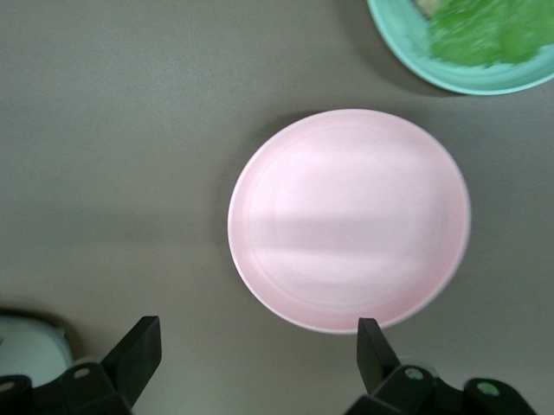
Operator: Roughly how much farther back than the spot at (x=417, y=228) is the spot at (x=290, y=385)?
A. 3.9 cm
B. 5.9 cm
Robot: B
